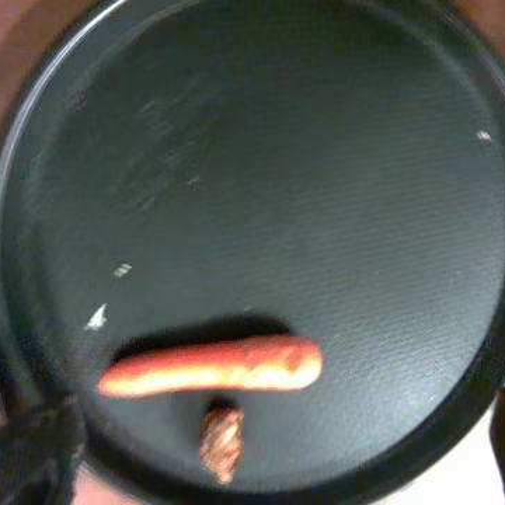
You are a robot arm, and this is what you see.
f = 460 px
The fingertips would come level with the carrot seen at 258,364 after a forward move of 142 mm.
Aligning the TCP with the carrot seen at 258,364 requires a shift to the left.
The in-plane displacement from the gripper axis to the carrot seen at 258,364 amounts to 18 mm left and 104 mm down.
